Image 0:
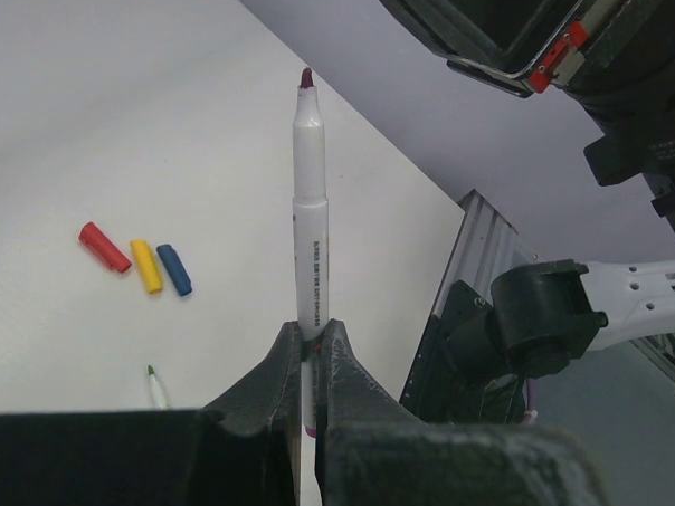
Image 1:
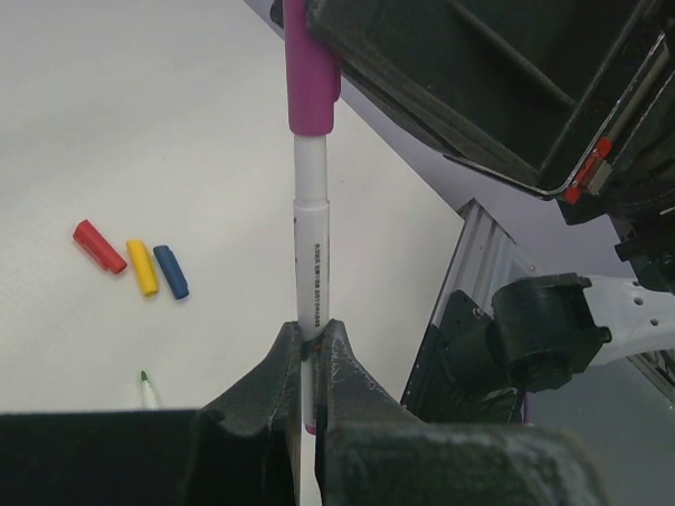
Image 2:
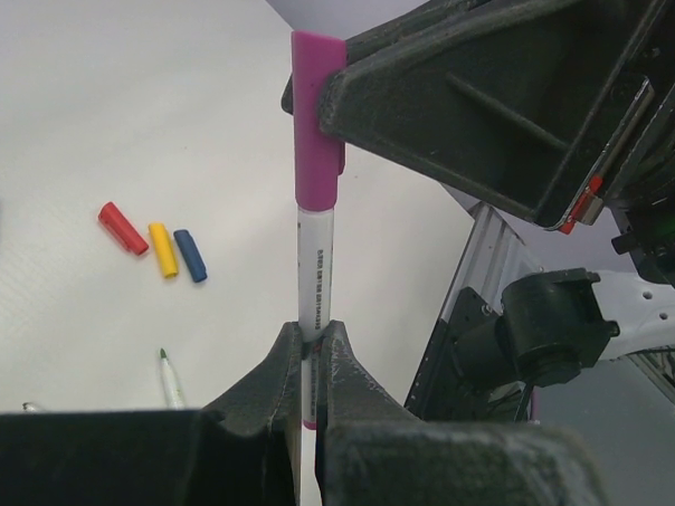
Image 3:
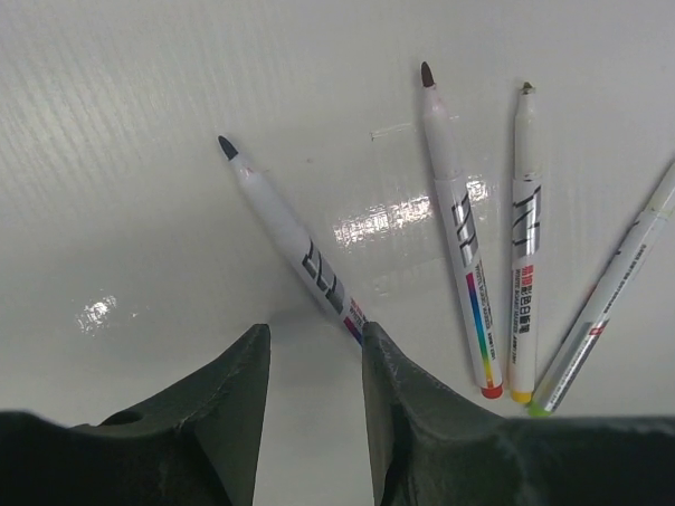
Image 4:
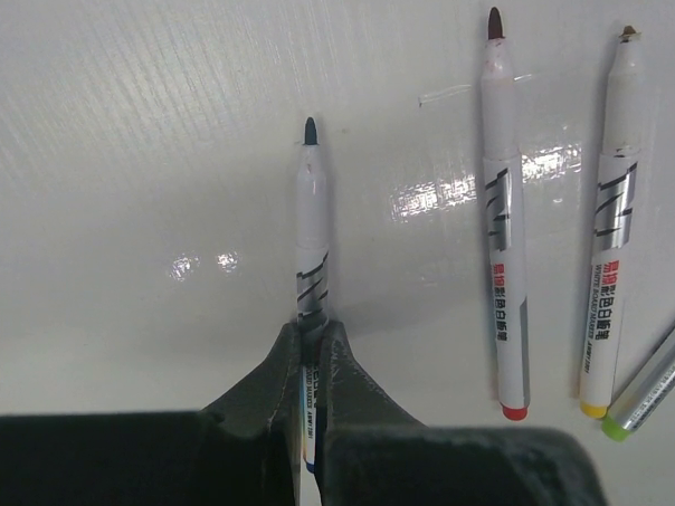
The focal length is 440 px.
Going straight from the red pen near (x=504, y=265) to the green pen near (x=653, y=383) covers 3 in.
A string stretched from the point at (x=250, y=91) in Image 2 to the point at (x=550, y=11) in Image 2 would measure 16 in.
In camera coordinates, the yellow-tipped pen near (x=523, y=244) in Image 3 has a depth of 6 in.
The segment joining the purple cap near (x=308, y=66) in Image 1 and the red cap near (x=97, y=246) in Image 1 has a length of 10 in.
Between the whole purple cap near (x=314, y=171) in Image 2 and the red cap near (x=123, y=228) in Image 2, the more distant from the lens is the red cap.
